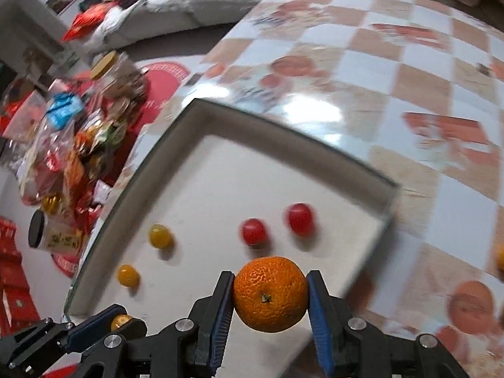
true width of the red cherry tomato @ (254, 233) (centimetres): 2
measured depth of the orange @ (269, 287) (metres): 0.10
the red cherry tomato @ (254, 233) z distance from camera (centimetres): 17
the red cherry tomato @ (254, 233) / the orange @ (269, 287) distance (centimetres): 8
